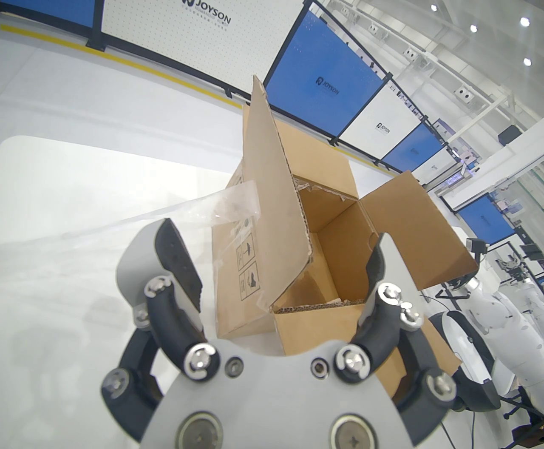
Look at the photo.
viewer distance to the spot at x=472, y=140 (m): 5.07
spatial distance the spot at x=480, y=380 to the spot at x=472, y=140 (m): 6.41
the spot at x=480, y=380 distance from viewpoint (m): 1.19
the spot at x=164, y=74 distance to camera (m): 1.76
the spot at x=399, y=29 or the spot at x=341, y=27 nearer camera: spot at x=341, y=27
